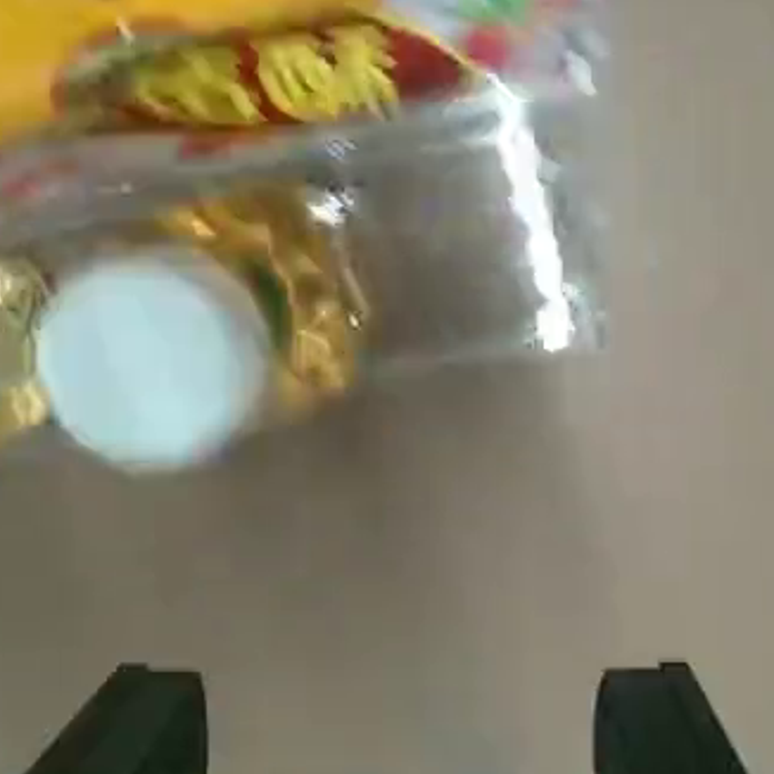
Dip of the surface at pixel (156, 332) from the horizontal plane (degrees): 7°
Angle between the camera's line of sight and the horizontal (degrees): 77°
